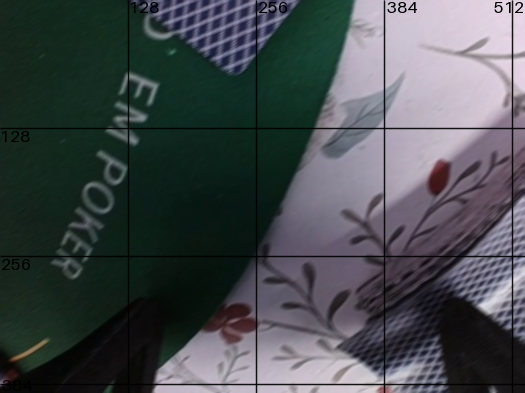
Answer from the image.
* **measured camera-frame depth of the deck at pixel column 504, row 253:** 8.7 centimeters
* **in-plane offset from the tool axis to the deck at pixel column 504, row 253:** right 6.0 centimeters; up 2.1 centimeters
